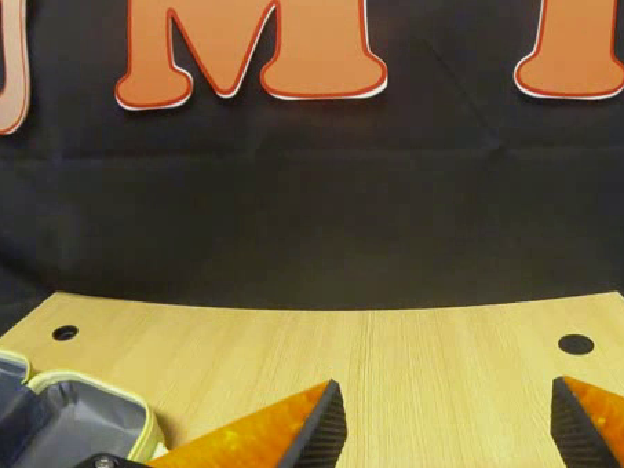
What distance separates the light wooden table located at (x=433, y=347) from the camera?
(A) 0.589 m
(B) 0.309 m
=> (A)
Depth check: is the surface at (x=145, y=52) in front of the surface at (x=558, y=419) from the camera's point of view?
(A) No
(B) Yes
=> (A)
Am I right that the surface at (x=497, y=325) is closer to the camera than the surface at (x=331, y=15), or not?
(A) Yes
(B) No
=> (B)
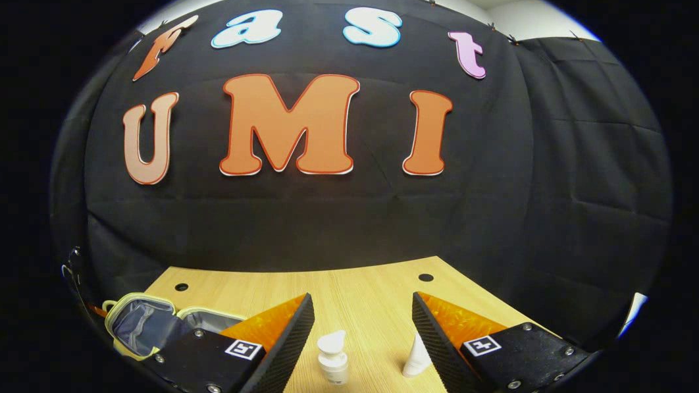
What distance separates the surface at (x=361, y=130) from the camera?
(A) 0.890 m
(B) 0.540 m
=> (B)
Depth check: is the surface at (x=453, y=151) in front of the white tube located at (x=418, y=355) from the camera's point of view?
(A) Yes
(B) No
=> (B)
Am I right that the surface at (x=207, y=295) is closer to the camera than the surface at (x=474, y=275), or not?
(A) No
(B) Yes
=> (B)
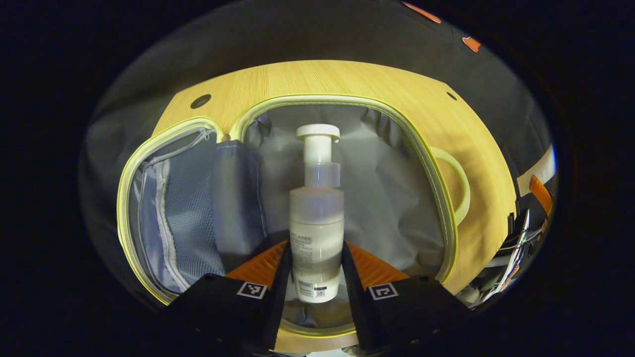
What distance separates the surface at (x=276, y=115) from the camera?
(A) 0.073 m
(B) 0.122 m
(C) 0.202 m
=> (C)
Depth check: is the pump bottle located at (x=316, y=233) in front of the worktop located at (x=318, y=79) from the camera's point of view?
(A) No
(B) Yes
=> (B)
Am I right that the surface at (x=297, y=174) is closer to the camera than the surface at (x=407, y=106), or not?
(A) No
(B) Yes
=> (B)
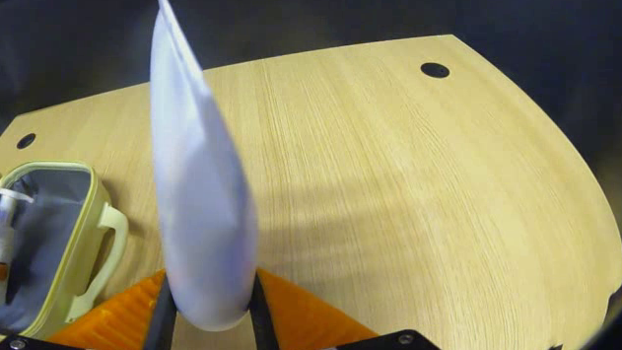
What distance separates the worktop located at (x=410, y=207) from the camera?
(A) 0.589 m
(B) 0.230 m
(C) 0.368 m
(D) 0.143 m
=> (C)
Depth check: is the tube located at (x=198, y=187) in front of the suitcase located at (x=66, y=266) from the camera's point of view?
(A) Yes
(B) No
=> (A)
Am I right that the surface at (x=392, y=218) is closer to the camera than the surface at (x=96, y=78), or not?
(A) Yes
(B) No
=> (A)
